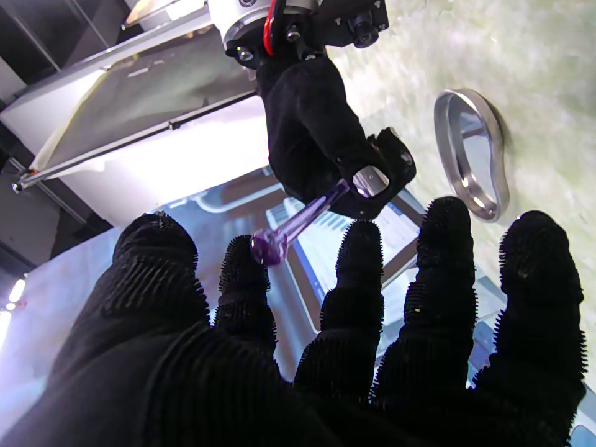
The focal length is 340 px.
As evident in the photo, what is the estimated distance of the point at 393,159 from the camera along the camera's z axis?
0.576ft

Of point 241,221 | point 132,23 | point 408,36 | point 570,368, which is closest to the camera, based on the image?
point 570,368

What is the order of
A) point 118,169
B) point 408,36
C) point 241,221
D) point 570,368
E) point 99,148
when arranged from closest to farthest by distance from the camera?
1. point 570,368
2. point 408,36
3. point 241,221
4. point 99,148
5. point 118,169

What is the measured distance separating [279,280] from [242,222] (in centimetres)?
31.2

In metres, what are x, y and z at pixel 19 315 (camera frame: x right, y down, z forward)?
(-1.038, 0.343, 1.348)

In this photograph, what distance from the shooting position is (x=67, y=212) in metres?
3.164

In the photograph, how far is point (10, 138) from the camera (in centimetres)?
308.4

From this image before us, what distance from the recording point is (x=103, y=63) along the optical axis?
2991mm

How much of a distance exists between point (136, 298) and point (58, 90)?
12.267ft

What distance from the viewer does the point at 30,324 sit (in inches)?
49.70

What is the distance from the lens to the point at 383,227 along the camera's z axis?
0.876 m

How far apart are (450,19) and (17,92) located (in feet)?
13.248

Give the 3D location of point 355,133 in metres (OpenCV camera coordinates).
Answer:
(0.032, -0.049, 0.184)

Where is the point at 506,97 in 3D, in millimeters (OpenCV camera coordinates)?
(216, -131, 333)

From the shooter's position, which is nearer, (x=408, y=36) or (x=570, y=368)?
(x=570, y=368)

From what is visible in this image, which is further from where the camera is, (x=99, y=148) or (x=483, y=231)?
(x=99, y=148)

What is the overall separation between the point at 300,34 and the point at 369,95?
0.546 m

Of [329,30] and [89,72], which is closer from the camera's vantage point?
[329,30]

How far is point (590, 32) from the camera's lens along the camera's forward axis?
0.734 feet

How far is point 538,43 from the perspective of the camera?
0.880 feet

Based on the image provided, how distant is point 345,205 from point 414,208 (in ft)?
2.393

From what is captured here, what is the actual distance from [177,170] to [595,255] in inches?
98.91

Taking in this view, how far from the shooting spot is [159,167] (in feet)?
8.231
